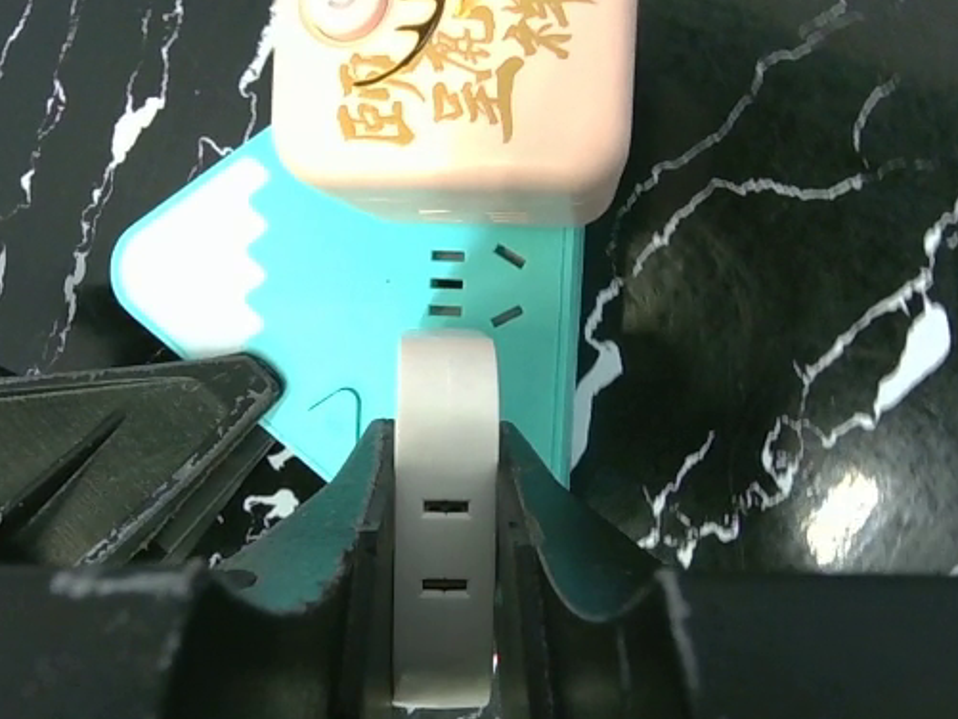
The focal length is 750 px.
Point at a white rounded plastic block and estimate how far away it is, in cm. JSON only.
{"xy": [450, 368], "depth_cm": 12.3}
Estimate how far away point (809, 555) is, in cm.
17.7
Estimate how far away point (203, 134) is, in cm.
24.1
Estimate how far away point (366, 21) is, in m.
0.111
